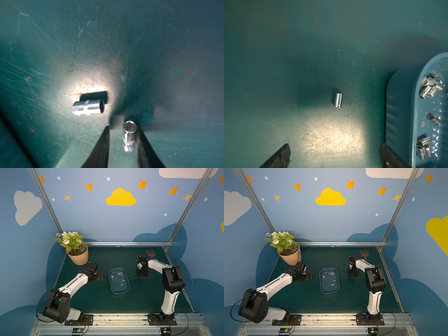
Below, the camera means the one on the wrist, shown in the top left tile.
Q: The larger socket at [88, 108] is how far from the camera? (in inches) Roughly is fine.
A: Looks like 3in.
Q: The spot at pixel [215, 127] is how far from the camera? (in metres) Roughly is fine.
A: The depth is 0.08m.
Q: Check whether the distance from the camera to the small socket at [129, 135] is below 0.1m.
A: Yes.
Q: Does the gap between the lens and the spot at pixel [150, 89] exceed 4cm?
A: Yes.
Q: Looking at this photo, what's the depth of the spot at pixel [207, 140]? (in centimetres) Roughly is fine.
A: I'd say 8cm.
